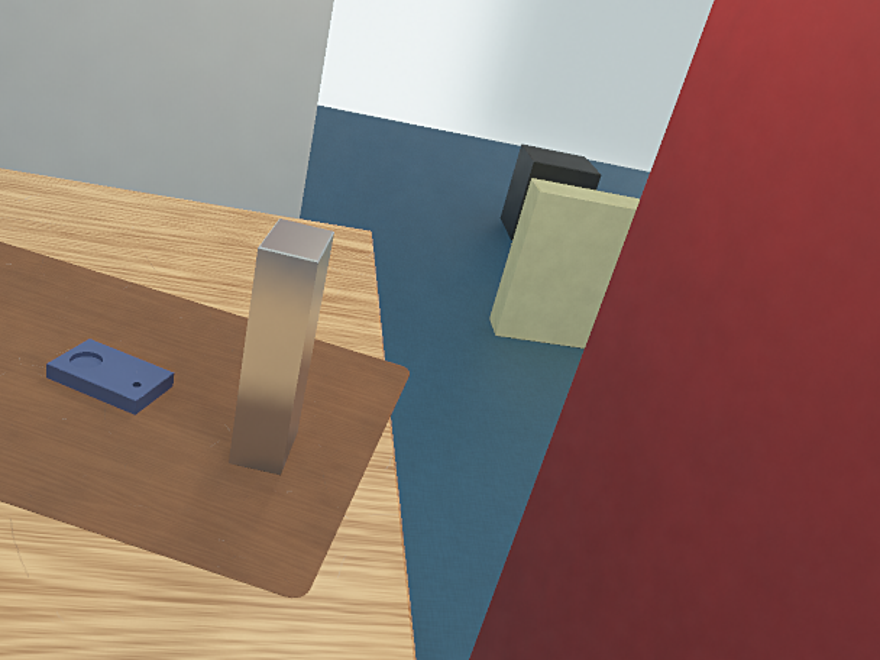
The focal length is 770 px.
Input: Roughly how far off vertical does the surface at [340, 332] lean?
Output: around 90°
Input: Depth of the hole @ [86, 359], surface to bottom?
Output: around 0.4cm
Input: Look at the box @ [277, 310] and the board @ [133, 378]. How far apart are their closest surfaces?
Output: around 6.5cm
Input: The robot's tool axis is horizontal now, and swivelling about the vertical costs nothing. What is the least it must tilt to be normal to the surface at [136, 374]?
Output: around 90°
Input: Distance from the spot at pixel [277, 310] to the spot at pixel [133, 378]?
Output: around 15.4cm
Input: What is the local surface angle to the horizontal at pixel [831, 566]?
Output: around 90°
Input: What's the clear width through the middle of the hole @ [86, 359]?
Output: around 2.1cm
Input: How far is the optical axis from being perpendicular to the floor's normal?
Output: around 28°
